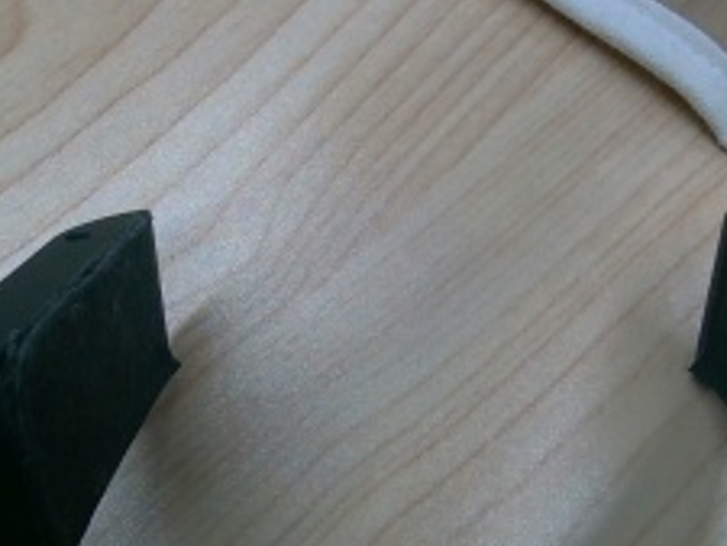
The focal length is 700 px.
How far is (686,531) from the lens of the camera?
9.8 cm

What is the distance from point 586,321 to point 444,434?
1.16 inches

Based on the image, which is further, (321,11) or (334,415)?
(321,11)

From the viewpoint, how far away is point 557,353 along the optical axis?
0.109m

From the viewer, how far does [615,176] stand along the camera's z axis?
121 millimetres

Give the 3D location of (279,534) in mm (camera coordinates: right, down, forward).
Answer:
(-12, 37, 100)

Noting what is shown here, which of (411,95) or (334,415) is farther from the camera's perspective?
(411,95)

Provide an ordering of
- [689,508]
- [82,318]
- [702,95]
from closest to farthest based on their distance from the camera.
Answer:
[82,318] → [689,508] → [702,95]

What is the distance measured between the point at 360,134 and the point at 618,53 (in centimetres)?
5.2

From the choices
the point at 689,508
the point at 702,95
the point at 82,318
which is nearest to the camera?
the point at 82,318

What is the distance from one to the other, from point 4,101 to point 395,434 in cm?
9.2

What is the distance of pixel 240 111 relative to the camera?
127 mm

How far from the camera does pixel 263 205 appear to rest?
120 mm

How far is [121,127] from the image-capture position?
0.126m

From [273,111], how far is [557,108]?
51 mm

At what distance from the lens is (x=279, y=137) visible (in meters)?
0.125

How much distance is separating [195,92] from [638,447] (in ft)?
0.316

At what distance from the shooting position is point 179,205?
0.120m

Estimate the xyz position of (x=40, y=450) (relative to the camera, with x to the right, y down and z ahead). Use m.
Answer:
(-0.031, 0.017, 0.069)

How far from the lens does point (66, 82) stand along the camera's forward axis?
0.428ft

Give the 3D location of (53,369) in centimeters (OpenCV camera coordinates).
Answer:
(-3.1, 1.0, 7.1)

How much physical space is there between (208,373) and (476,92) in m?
0.069

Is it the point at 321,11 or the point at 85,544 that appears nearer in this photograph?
the point at 85,544
